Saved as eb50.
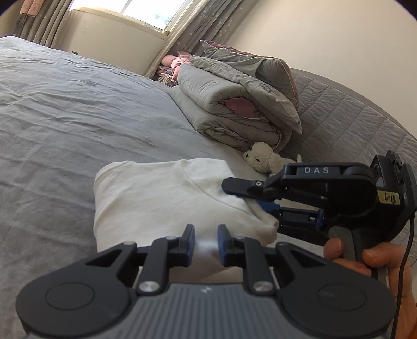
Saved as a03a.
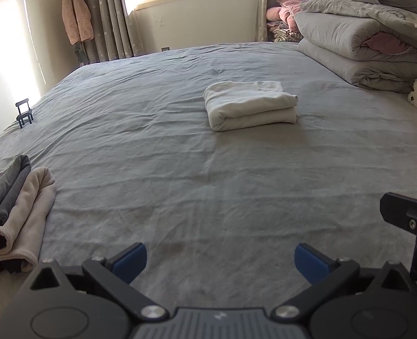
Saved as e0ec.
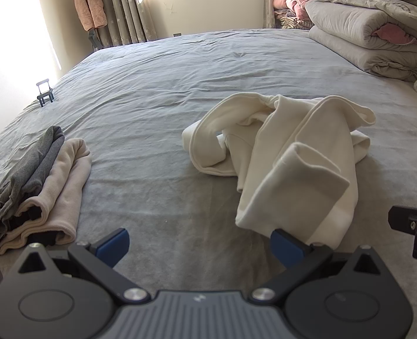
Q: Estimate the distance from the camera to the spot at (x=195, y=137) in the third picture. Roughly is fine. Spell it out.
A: twenty-seven centimetres
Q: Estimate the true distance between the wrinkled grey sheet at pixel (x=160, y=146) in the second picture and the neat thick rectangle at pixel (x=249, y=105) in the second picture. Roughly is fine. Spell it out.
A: eighteen centimetres
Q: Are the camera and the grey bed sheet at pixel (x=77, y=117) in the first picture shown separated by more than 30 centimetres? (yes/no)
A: yes
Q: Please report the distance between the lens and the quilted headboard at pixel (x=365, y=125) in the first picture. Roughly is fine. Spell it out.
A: seventy centimetres
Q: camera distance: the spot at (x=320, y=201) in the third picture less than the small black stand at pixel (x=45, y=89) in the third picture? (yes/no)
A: yes
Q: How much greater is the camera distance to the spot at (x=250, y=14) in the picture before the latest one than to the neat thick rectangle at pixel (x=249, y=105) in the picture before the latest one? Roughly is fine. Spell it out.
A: one hundred fifty-six centimetres
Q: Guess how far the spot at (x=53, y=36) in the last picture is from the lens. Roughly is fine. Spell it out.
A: one hundred forty-six centimetres
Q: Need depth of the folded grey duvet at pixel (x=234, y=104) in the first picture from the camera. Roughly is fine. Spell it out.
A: seventy-three centimetres
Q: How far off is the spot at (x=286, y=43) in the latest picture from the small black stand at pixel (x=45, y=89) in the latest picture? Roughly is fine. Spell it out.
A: one hundred fourteen centimetres
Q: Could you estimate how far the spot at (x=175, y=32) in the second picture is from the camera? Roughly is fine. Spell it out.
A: two hundred sixteen centimetres
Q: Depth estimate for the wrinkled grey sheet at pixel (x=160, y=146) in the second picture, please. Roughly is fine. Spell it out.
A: forty-two centimetres
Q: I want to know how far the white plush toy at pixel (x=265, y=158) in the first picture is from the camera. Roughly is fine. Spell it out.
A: seventy-one centimetres
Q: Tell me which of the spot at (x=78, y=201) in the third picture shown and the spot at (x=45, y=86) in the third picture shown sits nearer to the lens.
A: the spot at (x=78, y=201) in the third picture shown
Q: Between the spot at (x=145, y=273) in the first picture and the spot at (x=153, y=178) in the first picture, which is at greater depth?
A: the spot at (x=153, y=178) in the first picture
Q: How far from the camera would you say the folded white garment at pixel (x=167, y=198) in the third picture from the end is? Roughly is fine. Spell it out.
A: eighteen centimetres
